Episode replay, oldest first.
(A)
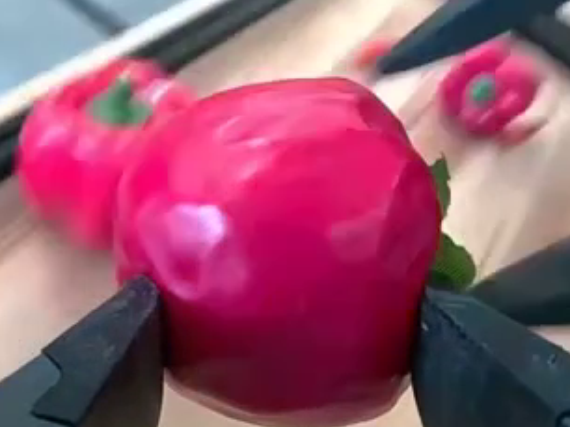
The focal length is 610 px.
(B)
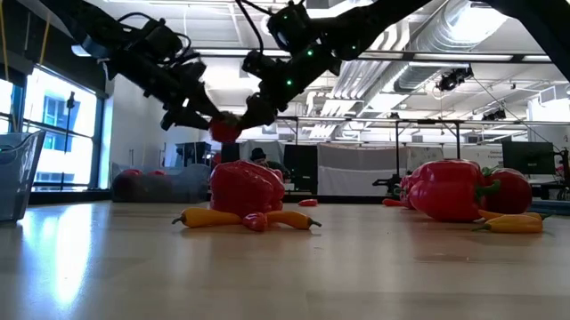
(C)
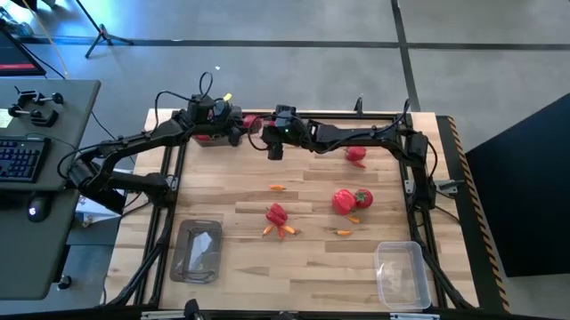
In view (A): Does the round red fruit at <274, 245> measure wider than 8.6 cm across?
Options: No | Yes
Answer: No
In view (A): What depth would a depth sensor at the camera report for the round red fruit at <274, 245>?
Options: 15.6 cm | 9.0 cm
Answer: 9.0 cm
